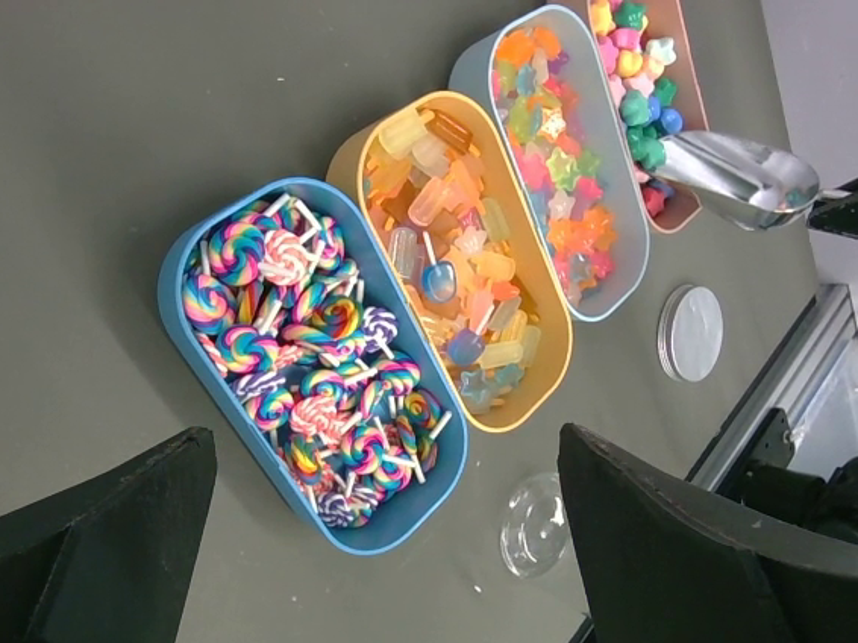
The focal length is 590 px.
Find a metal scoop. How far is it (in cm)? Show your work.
Pixel: (758, 185)
Opposite edges: (738, 225), (761, 145)
Size in pixels = √((761 − 738)² + (225 − 145)²) = 83 px
True size ≈ 5.5 cm
Distance = focal length × true size ÷ size in pixels = 590 × 5.5 ÷ 83 = 39.1 cm
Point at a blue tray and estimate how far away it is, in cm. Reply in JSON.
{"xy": [411, 507], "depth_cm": 33.1}
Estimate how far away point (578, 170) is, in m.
0.402
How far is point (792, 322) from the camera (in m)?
0.647
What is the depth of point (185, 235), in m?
0.261
